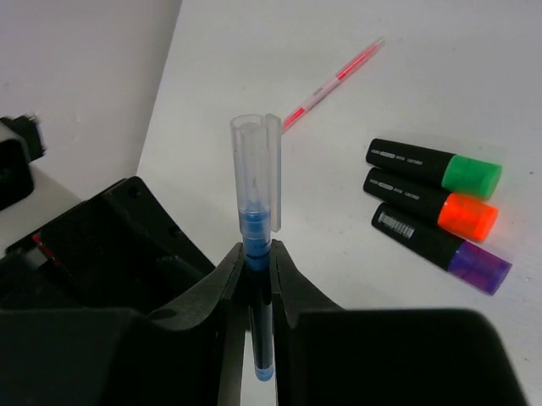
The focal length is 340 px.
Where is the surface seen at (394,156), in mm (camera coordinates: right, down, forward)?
(103, -41, 282)

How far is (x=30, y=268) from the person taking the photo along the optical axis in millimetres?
152

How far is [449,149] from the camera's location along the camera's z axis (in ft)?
0.87

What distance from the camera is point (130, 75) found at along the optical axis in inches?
24.44

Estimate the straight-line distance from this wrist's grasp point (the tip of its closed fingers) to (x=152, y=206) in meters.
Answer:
0.08

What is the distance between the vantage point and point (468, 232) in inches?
9.37

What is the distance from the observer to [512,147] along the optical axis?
23.7 cm

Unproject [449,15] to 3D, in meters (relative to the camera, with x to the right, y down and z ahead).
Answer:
(0.147, -0.159, 0.276)

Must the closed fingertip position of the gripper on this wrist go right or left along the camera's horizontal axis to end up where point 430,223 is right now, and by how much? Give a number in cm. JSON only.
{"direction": "right", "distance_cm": 12.9}

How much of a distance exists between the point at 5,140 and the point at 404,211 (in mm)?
266

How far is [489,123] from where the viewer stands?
24.8 centimetres

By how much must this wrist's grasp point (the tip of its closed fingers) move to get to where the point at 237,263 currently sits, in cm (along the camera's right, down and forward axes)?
(-0.7, 0.1, -3.5)

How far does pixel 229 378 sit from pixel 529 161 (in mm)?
252

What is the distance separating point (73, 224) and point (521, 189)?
0.939 feet

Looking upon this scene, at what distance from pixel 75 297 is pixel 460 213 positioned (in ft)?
0.82

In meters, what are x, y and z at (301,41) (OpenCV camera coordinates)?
(0.033, -0.190, 0.386)

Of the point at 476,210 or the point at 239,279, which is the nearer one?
the point at 239,279

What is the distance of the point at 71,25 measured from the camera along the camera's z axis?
1.769 ft

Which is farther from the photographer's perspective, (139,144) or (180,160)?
(139,144)

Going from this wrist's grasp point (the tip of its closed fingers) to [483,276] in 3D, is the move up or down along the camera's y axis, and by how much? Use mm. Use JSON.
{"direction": "down", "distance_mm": 29}

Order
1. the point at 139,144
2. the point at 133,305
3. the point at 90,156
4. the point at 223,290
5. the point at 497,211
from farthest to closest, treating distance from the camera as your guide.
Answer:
the point at 139,144
the point at 90,156
the point at 497,211
the point at 133,305
the point at 223,290

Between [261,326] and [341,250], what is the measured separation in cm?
20.2

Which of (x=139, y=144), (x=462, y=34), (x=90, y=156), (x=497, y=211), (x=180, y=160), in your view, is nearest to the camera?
(x=497, y=211)

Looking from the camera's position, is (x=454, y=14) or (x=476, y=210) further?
(x=454, y=14)

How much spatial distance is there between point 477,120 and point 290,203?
192 millimetres

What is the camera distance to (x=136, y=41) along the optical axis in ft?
2.00

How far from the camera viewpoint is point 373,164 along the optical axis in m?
0.30
